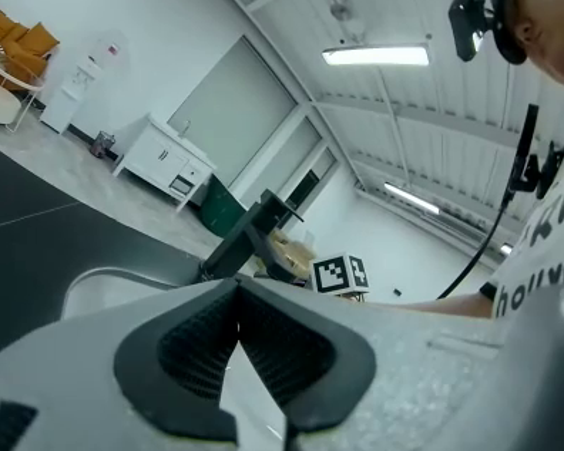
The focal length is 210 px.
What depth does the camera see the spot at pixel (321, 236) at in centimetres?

Approximately 599 cm

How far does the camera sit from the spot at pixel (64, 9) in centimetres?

Approximately 82 cm

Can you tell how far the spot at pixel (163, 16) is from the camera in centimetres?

Approximately 158 cm

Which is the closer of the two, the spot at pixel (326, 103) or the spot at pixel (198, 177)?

The spot at pixel (198, 177)

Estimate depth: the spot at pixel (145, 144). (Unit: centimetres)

Approximately 197 cm

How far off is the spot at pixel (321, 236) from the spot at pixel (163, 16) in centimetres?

Approximately 580 cm

